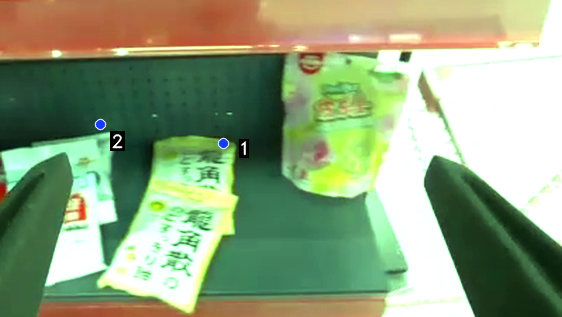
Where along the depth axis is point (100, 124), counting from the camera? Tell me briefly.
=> Roughly 730 millimetres.
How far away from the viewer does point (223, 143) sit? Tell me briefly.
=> The depth is 759 millimetres.
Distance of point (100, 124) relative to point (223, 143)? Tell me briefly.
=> It comes to 202 millimetres.
